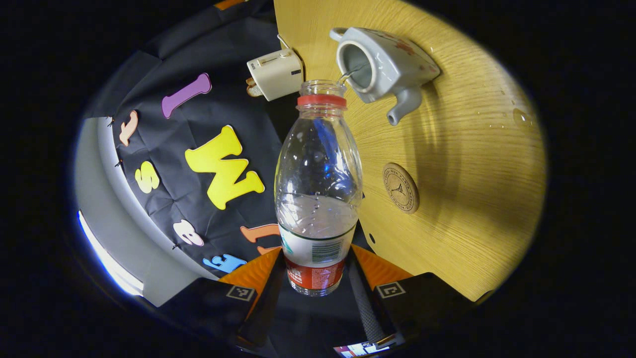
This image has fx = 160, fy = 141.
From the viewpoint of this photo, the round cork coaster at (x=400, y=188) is 247 millimetres away.
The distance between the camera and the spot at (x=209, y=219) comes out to 682 millimetres.
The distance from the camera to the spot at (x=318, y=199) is 83 millimetres.
